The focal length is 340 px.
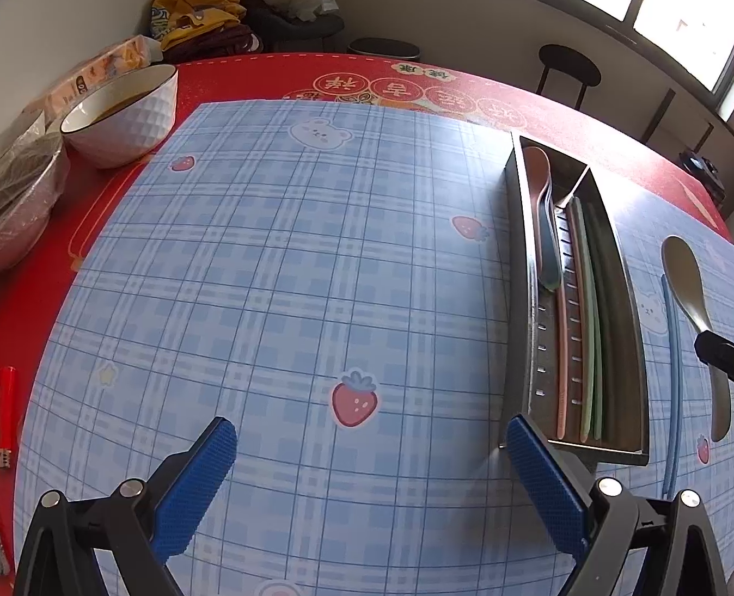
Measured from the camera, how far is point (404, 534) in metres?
0.14

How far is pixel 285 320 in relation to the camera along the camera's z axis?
0.646 feet

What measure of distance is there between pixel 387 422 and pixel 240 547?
0.350 ft

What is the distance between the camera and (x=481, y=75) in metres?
0.99

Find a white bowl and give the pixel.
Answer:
[124, 117]

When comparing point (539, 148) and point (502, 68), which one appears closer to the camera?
point (539, 148)

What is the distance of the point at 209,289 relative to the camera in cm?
20.4

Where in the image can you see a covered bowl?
(1,204)

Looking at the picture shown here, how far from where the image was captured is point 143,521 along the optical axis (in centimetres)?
5.2

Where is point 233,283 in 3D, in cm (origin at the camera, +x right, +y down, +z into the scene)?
(-8.7, -1.1, 20.8)

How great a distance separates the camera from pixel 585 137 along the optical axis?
39.6cm

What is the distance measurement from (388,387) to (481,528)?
9.7 cm

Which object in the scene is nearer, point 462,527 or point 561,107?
point 462,527

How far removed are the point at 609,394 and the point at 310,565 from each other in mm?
211

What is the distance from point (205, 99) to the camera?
0.35m

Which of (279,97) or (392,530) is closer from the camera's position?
(392,530)

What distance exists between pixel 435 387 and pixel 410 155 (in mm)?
215

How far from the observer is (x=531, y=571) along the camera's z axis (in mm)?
126

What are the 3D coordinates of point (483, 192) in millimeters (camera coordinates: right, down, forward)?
(103, -95, 277)

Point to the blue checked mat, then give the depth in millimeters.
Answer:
[289,287], 209 millimeters
